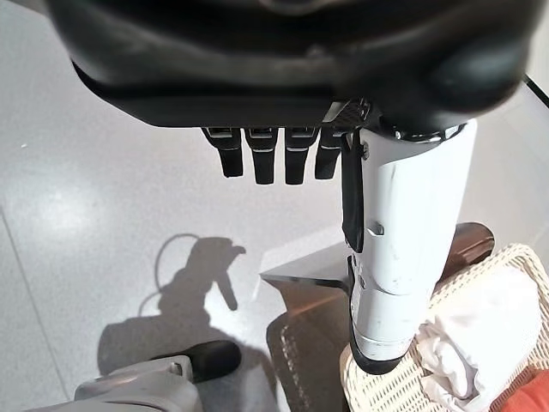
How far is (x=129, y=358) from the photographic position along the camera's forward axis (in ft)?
1.68

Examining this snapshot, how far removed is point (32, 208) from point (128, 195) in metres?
0.18

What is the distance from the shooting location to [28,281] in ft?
1.69

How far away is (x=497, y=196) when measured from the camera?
94.7 cm

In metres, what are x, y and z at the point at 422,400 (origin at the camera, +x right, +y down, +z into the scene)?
(0.157, 0.220, 0.308)

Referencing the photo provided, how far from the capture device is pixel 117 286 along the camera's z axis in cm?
54.8

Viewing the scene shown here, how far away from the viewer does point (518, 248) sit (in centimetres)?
34.9

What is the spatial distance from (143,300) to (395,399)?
469 mm

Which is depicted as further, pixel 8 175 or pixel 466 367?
pixel 8 175

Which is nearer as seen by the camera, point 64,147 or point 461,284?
point 461,284

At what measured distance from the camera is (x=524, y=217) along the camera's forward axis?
0.95m

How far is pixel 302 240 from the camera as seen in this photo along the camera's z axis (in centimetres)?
68.1

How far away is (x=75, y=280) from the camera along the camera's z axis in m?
0.53

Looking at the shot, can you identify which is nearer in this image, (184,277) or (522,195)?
(184,277)

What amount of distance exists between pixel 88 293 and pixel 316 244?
1.600 feet

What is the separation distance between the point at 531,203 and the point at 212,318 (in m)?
1.14

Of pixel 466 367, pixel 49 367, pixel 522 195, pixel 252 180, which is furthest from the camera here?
pixel 522 195

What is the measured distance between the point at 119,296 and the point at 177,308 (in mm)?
113

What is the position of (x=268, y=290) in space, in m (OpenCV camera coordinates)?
(-0.029, 0.197, 0.617)

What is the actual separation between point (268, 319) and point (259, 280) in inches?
3.32

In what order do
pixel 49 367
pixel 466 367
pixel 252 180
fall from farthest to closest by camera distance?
pixel 252 180 > pixel 49 367 > pixel 466 367

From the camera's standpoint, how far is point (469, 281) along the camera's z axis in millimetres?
314

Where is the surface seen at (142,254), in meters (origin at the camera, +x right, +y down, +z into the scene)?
(-0.291, 0.110, 0.581)
